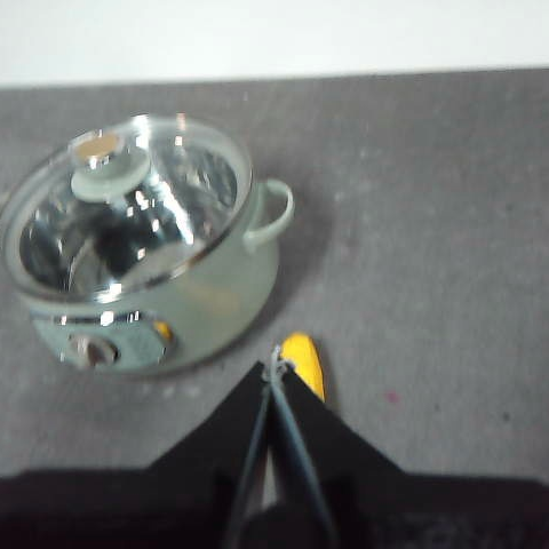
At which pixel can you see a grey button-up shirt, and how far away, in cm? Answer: no grey button-up shirt visible
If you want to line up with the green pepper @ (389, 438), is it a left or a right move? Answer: not in view
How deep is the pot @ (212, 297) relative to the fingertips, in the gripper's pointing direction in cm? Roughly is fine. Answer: 28
